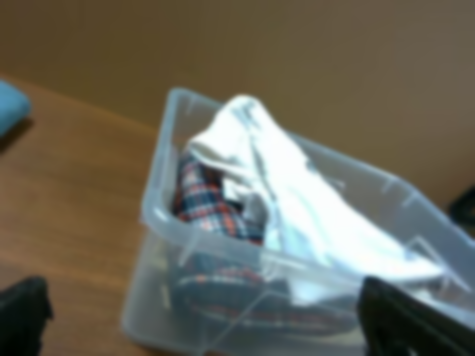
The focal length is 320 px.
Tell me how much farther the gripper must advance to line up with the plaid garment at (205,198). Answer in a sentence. Depth-wise, along the approach, the plaid garment at (205,198) lies in front of the fingers by 0.191m.
